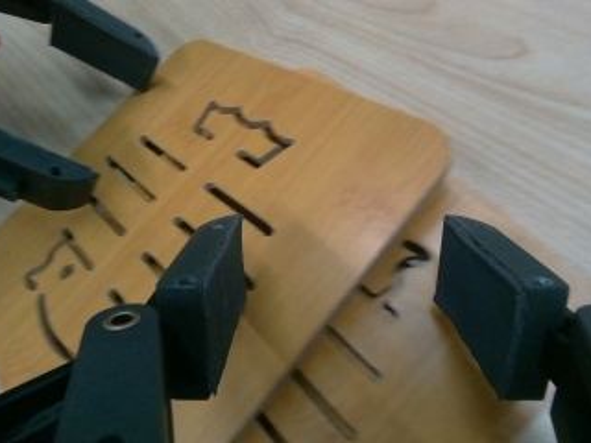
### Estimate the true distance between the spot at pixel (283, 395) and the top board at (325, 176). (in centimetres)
6.0 centimetres

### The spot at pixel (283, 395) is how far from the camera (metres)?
0.094 metres

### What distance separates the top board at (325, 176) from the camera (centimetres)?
11.7 centimetres

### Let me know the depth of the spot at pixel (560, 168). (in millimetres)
122 millimetres

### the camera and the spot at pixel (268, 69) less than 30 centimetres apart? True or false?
true

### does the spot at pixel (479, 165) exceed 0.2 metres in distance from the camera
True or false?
false

